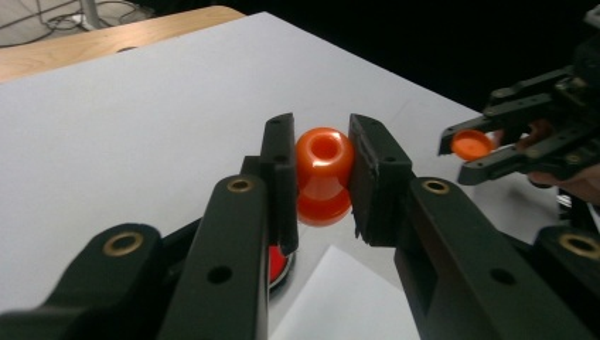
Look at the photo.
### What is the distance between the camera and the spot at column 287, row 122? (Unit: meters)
0.094

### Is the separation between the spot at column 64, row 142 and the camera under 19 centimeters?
No.

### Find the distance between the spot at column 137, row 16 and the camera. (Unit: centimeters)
175.1

